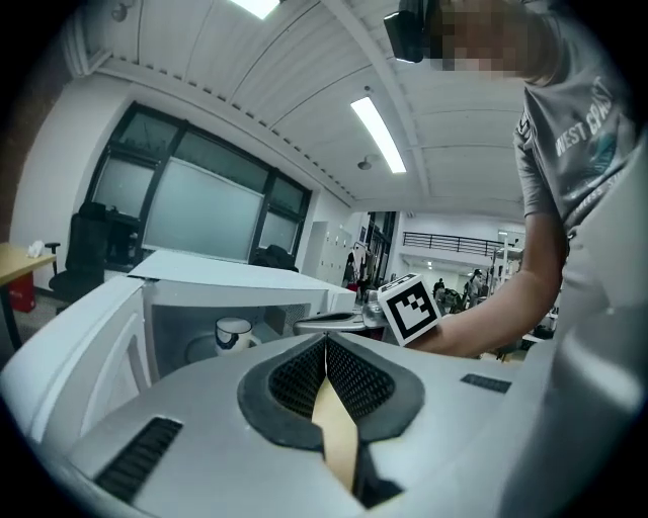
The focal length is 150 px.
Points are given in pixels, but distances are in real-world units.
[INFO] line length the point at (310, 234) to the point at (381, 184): 183 cm
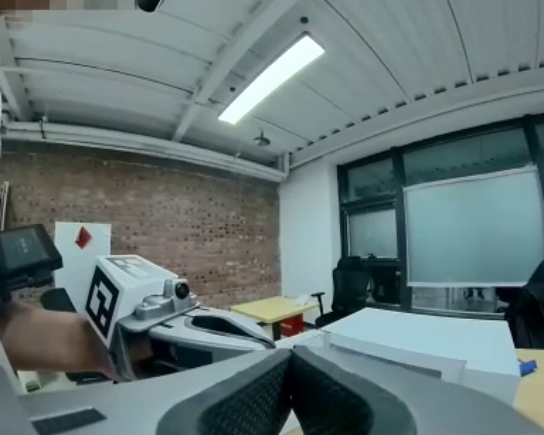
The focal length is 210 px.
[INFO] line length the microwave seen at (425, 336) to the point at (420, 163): 285 cm
